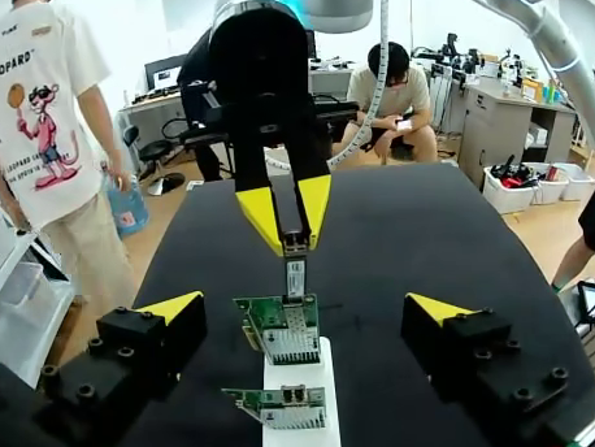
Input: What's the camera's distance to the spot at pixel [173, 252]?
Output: 0.475 metres
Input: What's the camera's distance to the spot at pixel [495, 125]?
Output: 1.388 metres
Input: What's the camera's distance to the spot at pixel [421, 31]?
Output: 2.113 metres
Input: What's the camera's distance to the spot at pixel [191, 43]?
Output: 2.368 metres
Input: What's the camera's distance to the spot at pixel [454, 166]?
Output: 0.613 metres
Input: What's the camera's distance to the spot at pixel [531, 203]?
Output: 1.488 metres
